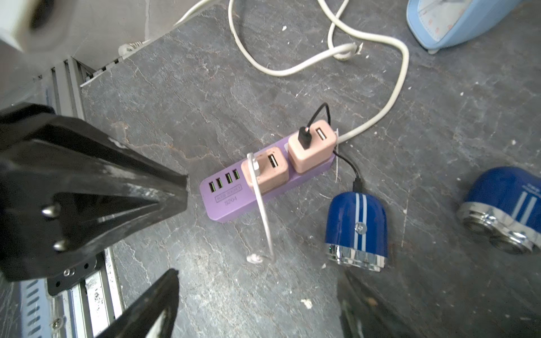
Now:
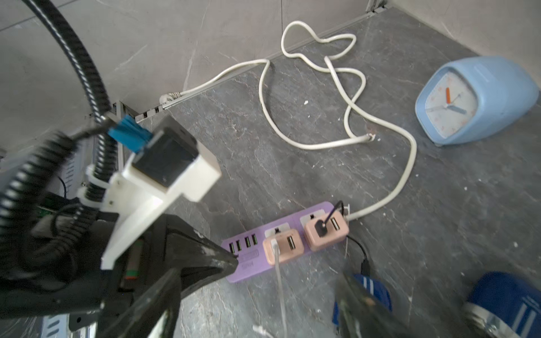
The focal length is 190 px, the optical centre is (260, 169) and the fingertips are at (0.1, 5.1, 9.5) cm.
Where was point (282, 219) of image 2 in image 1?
[264, 148]
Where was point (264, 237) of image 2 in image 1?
[242, 162]
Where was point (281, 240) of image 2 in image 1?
[261, 159]
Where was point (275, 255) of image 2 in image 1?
[254, 174]
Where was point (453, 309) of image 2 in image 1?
[448, 214]
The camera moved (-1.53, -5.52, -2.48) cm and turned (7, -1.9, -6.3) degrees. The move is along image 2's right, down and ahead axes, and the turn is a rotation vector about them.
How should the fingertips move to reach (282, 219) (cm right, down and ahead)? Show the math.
Same point in image 1: (264, 148)
Lens distortion: small, but non-square pixels can throw off triangulation
Depth by eye: about 24.9 cm
Right of the camera: about 2.9 cm
Down from the camera: about 6.1 cm
Offset = (right, down, depth) - fingertips = (2.9, 6.1, 24.9) - (0.1, 5.1, 9.5) = (2.8, 1.0, 15.4) cm
Would closing now pinch that exact spot? no
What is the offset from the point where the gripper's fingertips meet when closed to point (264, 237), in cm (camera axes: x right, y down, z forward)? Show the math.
Same point in image 1: (242, 162)
Lens distortion: small, but non-square pixels can throw off triangulation
Depth by eye: about 24.2 cm
Right of the camera: about 0.5 cm
Down from the camera: about 8.2 cm
Offset = (right, down, depth) - fingertips = (0.5, 8.2, 24.2) - (0.1, 5.1, 9.5) = (0.4, 3.1, 14.7) cm
Would closing now pinch that exact spot? no
